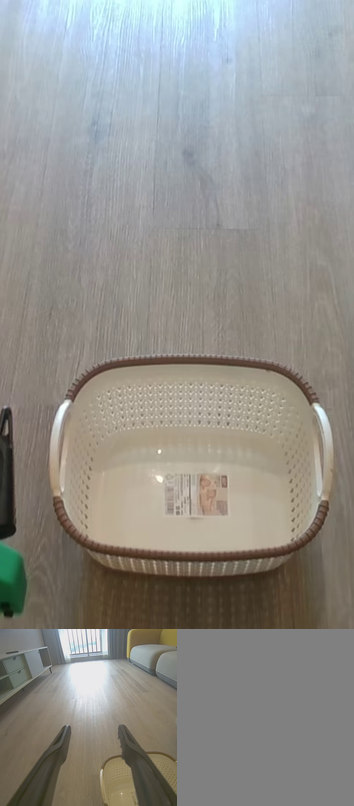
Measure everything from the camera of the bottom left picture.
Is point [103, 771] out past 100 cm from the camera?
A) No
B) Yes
A)
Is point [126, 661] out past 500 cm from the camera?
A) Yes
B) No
B)
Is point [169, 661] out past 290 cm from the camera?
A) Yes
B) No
B)
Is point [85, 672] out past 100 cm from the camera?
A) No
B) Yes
B)
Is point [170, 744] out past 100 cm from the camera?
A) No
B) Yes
A)
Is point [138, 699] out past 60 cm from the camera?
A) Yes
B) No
A)
